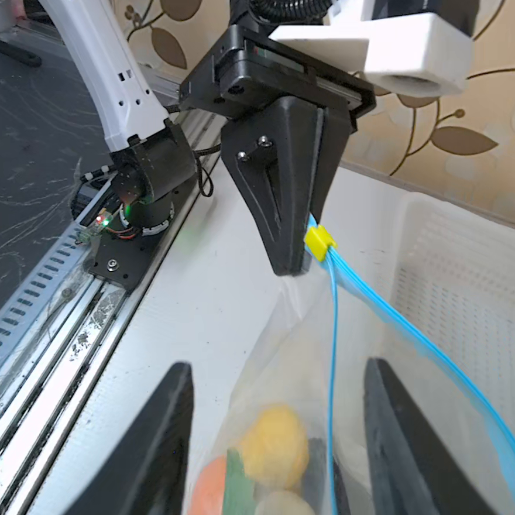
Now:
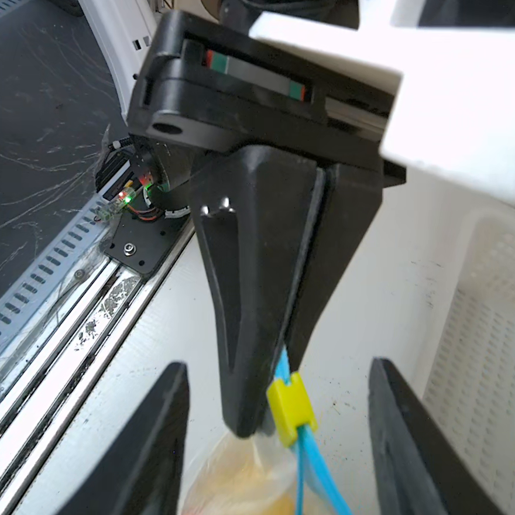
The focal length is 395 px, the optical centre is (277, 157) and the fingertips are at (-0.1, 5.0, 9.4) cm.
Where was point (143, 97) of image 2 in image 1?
[213, 77]
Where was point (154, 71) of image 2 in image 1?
[224, 60]
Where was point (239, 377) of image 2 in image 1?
[286, 237]
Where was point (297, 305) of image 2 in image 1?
[314, 189]
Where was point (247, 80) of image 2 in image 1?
[277, 61]
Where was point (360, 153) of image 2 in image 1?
[337, 102]
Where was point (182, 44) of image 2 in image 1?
[243, 42]
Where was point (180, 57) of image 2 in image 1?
[243, 49]
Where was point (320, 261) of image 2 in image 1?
[323, 163]
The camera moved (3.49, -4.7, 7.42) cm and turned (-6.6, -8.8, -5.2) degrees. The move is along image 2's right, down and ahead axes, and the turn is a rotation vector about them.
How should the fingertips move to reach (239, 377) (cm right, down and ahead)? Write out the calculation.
In image 1: (286, 237)
Lens distortion: small
Corrected for the turn = (286, 237) rotated by (6.6, 8.8, 5.2) degrees = (341, 195)
Parallax in y = 195 - 377 = -182 px
Pixels from centre = 195 - 157 = 38 px
Depth = (focal length × move down - pixels from centre × move ahead) / parallax = (395 × (-4.7) - 38 × 7.42) / (-182) = (-1856.5 - 281.96) / (-182) = -2138.46 / (-182) = 11.7 cm
Right of the camera ≈ -1.2 cm
Down from the camera ≈ 6.1 cm
Offset = (right, down, depth) - fingertips = (-1.2, 6.1, 11.7) - (-0.1, 5.0, 9.4) = (-1.1, 1.1, 2.3) cm
Would the fingertips close on that exact spot? no
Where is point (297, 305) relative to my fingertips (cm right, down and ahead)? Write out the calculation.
In image 1: (314, 189)
Lens distortion: small
Corrected for the turn = (314, 189) rotated by (6.6, 8.8, 5.2) degrees = (375, 150)
Parallax in y = 150 - 305 = -155 px
Pixels from centre = 150 - 157 = -7 px
Depth = (focal length × move down - pixels from centre × move ahead) / parallax = (395 × (-4.7) - (-7) × 7.42) / (-155) = (-1856.5 - (-51.94)) / (-155) = -1804.56 / (-155) = 11.6 cm
Right of the camera ≈ 0.6 cm
Down from the camera ≈ 4.1 cm
Offset = (right, down, depth) - fingertips = (0.6, 4.1, 11.6) - (-0.1, 5.0, 9.4) = (0.7, -0.9, 2.2) cm
Would the fingertips close on that exact spot? no
